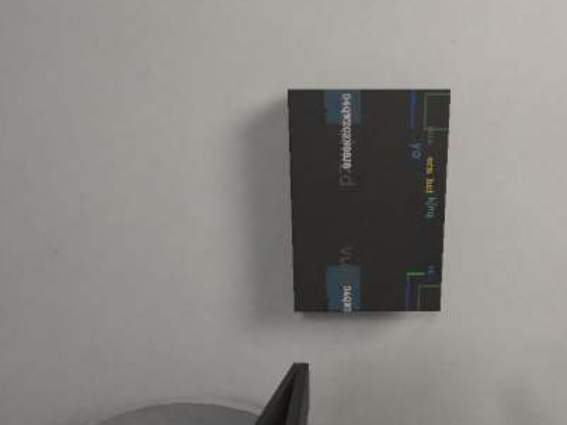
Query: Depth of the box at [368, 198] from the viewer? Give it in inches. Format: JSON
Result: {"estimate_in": 6.8}
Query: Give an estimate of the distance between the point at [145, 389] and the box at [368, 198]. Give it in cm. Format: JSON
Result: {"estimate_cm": 13.8}
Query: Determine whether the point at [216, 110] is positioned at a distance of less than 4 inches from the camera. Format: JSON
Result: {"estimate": false}
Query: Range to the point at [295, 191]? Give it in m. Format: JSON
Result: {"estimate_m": 0.176}
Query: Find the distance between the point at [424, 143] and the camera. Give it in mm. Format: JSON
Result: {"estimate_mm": 167}
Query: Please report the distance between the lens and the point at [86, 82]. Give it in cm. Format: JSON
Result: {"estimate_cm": 20.0}
